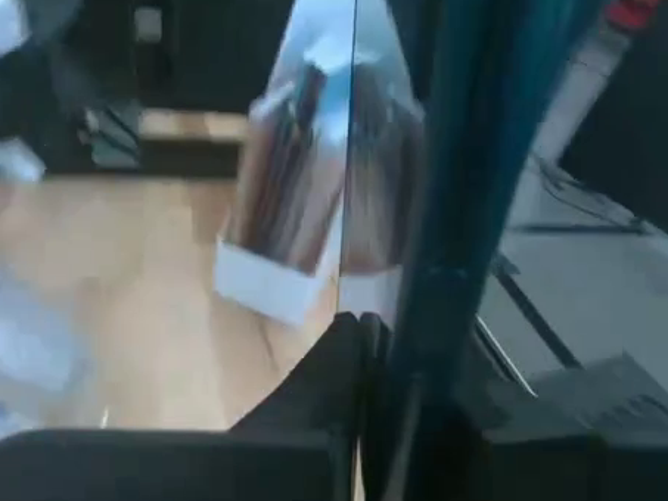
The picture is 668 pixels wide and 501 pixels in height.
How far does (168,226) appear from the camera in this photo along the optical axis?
19.88 inches

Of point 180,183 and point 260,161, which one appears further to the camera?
point 180,183

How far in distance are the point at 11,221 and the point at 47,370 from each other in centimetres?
19.2

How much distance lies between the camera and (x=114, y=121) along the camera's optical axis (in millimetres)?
562

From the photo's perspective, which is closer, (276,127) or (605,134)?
(276,127)

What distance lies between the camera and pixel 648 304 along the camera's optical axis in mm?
1918

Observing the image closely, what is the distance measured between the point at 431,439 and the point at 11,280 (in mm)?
443

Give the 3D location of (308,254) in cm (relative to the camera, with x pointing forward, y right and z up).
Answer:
(39.6, -2.1, -0.3)

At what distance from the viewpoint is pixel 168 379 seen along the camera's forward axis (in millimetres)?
362

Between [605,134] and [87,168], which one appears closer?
[87,168]

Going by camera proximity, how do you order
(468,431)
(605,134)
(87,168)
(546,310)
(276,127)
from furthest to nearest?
1. (605,134)
2. (546,310)
3. (87,168)
4. (276,127)
5. (468,431)

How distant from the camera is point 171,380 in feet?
1.189

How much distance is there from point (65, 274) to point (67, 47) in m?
0.302

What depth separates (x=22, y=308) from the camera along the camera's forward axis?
1.263ft

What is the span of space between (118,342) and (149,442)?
383mm

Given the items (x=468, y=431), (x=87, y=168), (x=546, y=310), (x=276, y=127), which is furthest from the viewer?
(x=546, y=310)

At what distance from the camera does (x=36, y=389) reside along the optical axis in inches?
13.13

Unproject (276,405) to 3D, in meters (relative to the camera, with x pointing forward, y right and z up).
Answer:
(0.064, -0.008, -0.021)

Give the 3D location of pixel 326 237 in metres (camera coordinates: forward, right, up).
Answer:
(0.393, -0.006, 0.010)

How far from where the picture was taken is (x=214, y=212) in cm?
54.0

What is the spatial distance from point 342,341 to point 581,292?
81.66 inches

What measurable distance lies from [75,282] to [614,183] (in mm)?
2672

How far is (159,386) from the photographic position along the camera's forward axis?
1.167 feet
